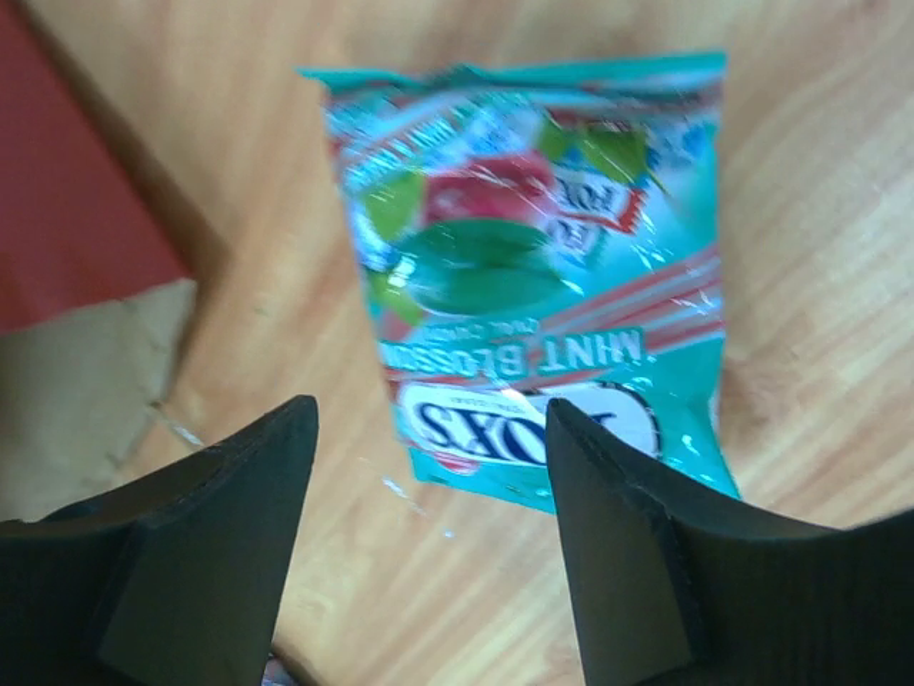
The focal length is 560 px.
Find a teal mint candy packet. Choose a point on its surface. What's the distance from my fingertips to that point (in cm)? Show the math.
Where the fingertips would meet: at (429, 412), depth ≈ 14.9 cm
Teal mint candy packet: at (531, 206), depth ≈ 15.8 cm
Ahead = object depth - fingertip depth = 15.8 - 14.9 = 0.9 cm
Right of the fingertips ≈ 2.9 cm
Down from the fingertips ≈ -5.7 cm
Total distance = √(ahead² + right² + down²) = √(0.9² + 2.9² + (-5.7)²) = 6.5 cm
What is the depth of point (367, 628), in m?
0.295
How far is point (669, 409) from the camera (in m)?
0.164
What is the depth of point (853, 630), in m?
0.041
